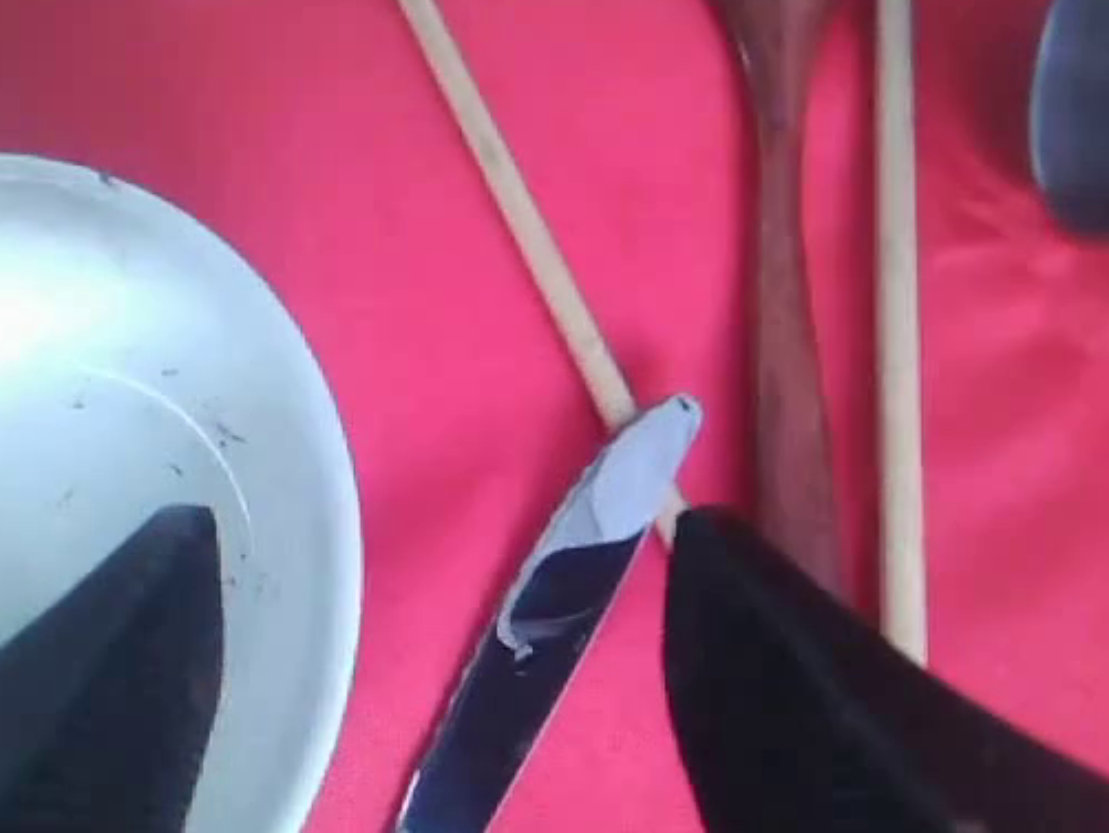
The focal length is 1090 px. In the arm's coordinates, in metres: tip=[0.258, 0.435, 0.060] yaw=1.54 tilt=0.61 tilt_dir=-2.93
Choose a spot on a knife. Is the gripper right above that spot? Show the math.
Knife: at (560, 599)
Spot straight below the gripper: (507, 570)
Gap right in the picture ~ 0.009 m
Gap up in the picture ~ -0.005 m
Picture right, in the arm's axes = (cos(yaw), sin(yaw)) = (cos(1.54), sin(1.54)) = (0.031, 1.000)
Picture up, in the arm's axes = (-sin(yaw), cos(yaw)) = (-1.000, 0.031)
Move = gap right * picture right + gap up * picture up = 0.009 * (0.031, 1.000) + (-0.005) * (-1.000, 0.031) = (0.005, 0.009) m
Target = tip + move = (0.258, 0.435) + (0.005, 0.009) = (0.263, 0.444) m
Length of the move = sqrt(0.005**2 + 0.009**2) = 0.010 m
Lined up (within 0.02 m)? 0.010 < 0.02, so yes
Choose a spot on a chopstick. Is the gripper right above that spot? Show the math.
Chopstick: at (529, 230)
Spot straight below the gripper: (507, 570)
Gap right in the picture ~ 0.004 m
Gap up in the picture ~ 0.063 m
Picture right, in the arm's axes = (cos(yaw), sin(yaw)) = (cos(1.54), sin(1.54)) = (0.031, 1.000)
Picture up, in the arm's axes = (-sin(yaw), cos(yaw)) = (-1.000, 0.031)
Move = gap right * picture right + gap up * picture up = 0.004 * (0.031, 1.000) + 0.063 * (-1.000, 0.031) = (-0.063, 0.006) m
Target = tip + move = (0.258, 0.435) + (-0.063, 0.006) = (0.195, 0.441) m
Length of the move = sqrt((-0.063)**2 + 0.006**2) = 0.063 m
Lined up (within 0.02 m)? 0.063 >= 0.02, so no
